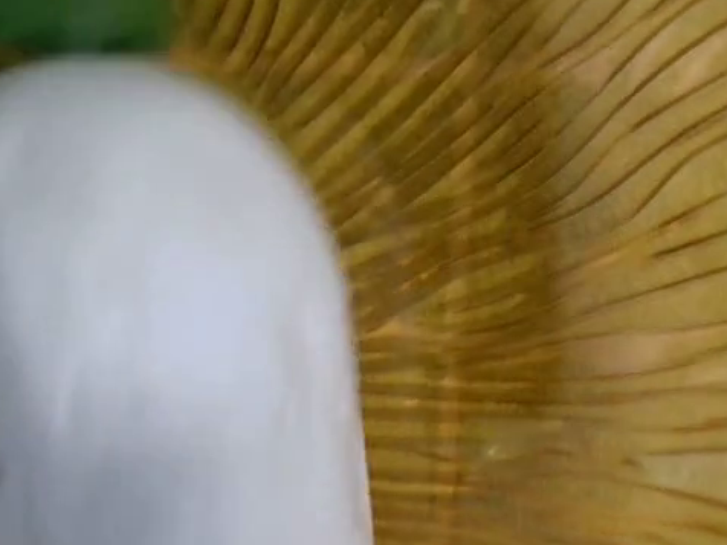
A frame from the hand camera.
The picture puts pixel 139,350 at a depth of 6.7 in.
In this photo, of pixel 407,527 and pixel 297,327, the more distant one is pixel 407,527.
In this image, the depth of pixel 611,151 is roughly 7.8 in.
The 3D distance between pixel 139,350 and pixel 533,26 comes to 2.9 in.
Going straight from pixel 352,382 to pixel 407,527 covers 1.3 in.
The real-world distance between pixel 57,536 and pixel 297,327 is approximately 1.6 in.
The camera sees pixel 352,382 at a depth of 7.7 in.
